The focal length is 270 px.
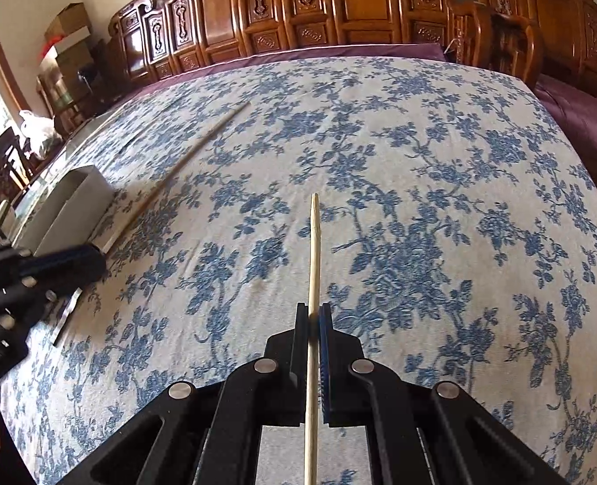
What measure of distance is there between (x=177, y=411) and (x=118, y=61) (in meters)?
2.151

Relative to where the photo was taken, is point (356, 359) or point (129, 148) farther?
point (129, 148)

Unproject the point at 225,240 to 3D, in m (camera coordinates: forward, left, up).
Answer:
(0.209, 0.057, 0.001)

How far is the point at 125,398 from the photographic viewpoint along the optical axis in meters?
0.144

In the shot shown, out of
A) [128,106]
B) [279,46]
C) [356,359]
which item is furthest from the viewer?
[279,46]

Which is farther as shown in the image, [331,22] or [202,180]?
[331,22]

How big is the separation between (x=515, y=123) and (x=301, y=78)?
1.089 ft

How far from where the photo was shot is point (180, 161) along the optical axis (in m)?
0.307

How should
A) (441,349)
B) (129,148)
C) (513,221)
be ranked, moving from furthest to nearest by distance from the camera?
(129,148) > (513,221) > (441,349)

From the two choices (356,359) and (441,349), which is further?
(441,349)

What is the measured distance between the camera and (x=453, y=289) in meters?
0.146

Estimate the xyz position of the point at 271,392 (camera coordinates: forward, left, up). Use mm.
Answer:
(72, 9, -44)

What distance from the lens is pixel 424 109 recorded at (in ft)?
0.891

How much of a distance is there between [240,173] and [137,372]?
20.0 cm

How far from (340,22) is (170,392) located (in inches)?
47.99

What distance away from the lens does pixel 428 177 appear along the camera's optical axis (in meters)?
0.205

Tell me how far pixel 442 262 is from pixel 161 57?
1.752 meters

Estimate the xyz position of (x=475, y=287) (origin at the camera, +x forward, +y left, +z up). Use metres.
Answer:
(0.143, -0.110, -0.028)

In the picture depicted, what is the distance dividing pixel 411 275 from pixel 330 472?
0.126 m

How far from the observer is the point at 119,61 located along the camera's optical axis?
125.5 centimetres

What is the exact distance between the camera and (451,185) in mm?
195

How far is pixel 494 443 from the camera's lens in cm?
4.0

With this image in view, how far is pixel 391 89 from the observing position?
318 millimetres
